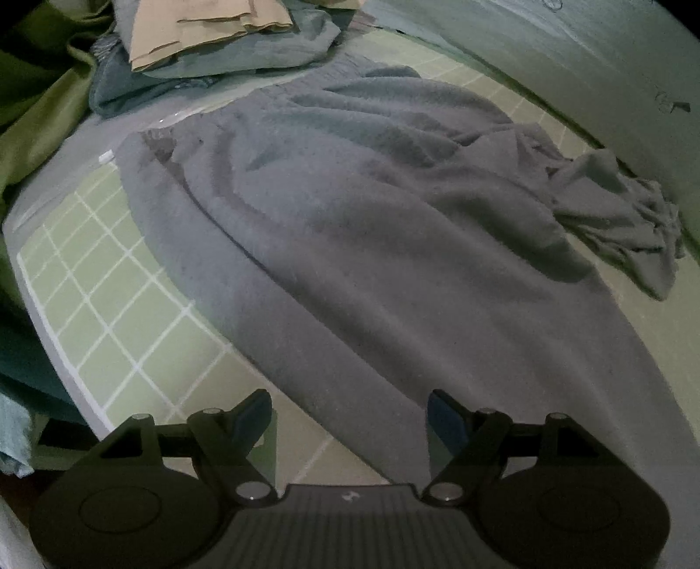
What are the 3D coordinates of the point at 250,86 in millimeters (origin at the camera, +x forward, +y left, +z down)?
(295, 114, -262)

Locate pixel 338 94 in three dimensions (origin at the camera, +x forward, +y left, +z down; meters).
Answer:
(0.262, 0.011, -0.211)

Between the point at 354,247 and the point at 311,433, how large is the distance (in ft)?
0.369

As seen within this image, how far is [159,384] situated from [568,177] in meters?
0.355

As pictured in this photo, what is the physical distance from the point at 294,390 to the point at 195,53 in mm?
371

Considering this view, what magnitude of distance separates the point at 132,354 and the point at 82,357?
0.146 feet

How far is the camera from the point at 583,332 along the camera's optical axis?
0.197 metres

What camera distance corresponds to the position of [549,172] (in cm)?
22.6

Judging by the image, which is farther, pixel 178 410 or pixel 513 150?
pixel 513 150

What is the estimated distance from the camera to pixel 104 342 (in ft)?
0.553

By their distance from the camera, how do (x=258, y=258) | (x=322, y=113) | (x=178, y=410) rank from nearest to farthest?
(x=178, y=410) → (x=258, y=258) → (x=322, y=113)

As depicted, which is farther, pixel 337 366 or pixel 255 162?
pixel 255 162

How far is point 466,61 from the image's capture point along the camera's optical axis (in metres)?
0.393

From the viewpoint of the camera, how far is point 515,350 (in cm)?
18.5

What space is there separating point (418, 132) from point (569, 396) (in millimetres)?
227

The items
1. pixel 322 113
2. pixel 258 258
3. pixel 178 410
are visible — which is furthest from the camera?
pixel 322 113

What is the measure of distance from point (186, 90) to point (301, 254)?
0.301m

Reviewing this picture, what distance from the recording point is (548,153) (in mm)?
257

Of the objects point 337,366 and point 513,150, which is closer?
point 337,366

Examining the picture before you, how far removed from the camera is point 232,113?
0.241 meters

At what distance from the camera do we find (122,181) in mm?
207

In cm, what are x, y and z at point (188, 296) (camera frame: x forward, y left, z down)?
(18.7, 10.0, -1.2)

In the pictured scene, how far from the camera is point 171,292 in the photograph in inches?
7.36
